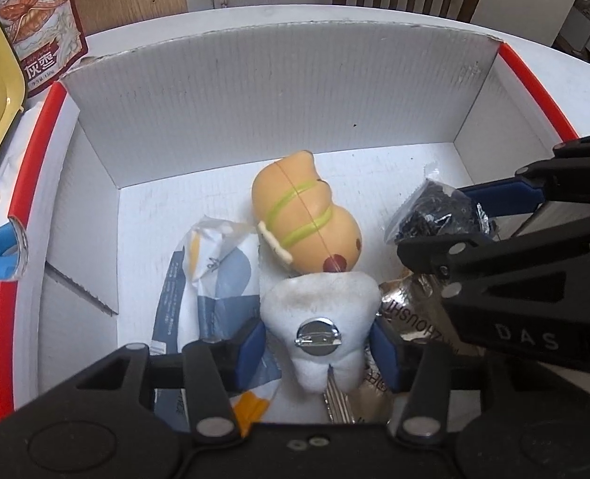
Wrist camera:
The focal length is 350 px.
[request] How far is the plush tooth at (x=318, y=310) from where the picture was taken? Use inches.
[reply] Approximately 5.5 inches
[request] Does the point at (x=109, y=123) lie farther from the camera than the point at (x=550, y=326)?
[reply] Yes
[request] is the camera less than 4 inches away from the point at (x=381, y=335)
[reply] No
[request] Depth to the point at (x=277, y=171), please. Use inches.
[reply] Approximately 7.5 inches
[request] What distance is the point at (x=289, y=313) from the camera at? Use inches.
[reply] Approximately 5.6 inches
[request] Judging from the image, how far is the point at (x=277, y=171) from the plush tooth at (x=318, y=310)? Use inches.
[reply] Approximately 3.3 inches
